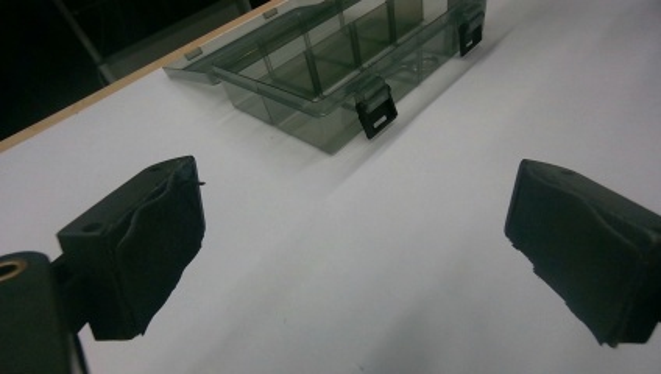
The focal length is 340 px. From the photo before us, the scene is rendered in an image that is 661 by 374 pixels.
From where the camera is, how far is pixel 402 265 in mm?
155

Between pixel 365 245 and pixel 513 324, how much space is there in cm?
7.0

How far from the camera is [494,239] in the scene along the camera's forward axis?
155mm

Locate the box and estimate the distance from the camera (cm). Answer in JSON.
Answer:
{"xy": [343, 70], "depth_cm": 28.4}

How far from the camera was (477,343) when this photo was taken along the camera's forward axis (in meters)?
0.126

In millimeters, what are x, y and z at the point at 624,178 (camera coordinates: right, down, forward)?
(144, -4, 163)

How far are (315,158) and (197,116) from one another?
0.142m

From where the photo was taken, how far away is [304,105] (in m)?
0.201

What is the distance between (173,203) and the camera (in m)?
0.082

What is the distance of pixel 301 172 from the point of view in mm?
217

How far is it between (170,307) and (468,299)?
13.9 cm

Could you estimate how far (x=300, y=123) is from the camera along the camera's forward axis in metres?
0.228

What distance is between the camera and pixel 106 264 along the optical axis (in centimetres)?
6.3

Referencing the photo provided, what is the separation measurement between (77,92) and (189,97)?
4.813 ft

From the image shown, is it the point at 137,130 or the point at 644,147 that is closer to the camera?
the point at 644,147

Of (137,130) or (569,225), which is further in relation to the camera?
(137,130)

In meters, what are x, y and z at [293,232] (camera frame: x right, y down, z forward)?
(-0.019, 0.025, 0.183)

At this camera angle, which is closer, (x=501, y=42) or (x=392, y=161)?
(x=392, y=161)
